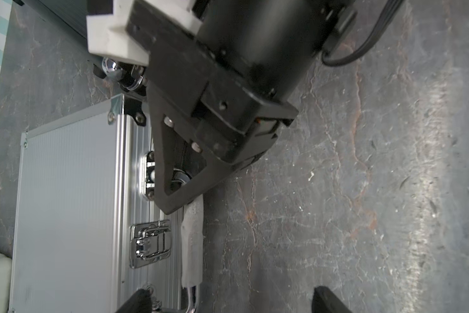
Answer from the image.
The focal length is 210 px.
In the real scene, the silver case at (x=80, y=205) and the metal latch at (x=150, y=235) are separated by 6.9 cm, point to point.
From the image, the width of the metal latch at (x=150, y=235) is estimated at 2.9 cm.
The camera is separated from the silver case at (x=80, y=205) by 17.5 cm.
